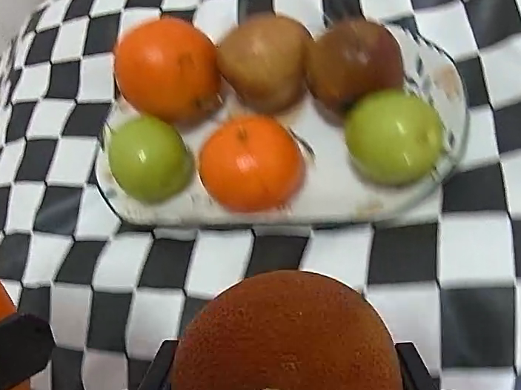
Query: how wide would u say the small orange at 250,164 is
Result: Roughly 0.06 metres.
